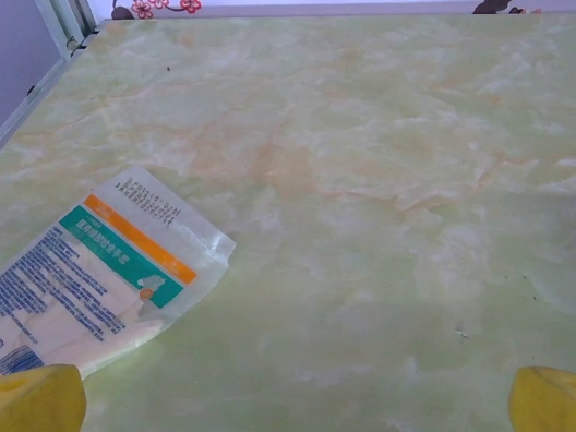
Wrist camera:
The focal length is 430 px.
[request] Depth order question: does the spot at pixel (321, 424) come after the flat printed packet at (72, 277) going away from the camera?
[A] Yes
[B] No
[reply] B
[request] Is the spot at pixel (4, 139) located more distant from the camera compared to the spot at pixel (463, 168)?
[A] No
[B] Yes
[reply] B
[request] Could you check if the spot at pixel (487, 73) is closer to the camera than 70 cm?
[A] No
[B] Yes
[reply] B
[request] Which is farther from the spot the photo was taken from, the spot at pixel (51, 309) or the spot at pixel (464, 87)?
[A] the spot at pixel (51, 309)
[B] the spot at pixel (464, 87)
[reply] B
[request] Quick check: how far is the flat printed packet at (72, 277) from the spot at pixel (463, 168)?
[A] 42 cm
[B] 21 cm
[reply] B
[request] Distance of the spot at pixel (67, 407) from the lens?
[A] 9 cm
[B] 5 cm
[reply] A
